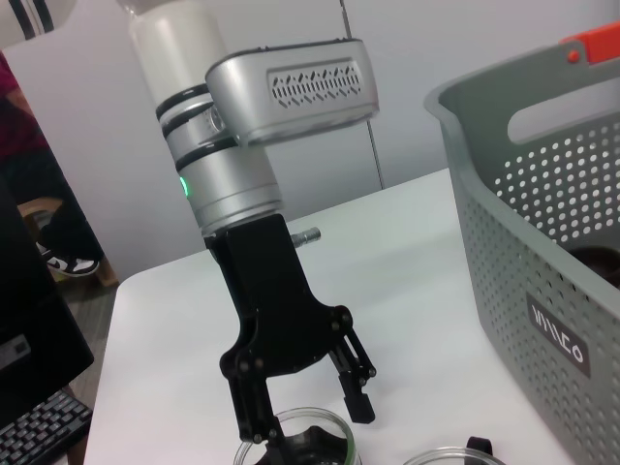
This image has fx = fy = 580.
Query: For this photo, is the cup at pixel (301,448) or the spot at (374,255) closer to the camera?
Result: The cup at pixel (301,448)
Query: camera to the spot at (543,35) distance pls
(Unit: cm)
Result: 72.9cm
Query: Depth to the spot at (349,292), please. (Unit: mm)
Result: 557mm
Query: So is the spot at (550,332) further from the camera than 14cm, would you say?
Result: Yep
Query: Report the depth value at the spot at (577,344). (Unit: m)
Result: 0.283m
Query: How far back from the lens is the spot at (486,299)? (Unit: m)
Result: 0.407m
